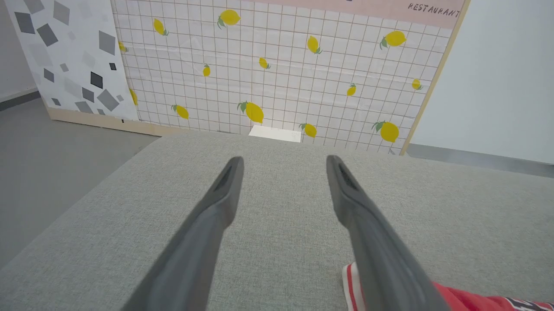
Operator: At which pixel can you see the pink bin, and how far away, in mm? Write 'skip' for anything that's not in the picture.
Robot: skip
Operator: What's the camera's distance to the lemon-patterned wall panel located at (281, 69)? Write 'skip' for anything that's not in the picture.
Robot: 833 millimetres.
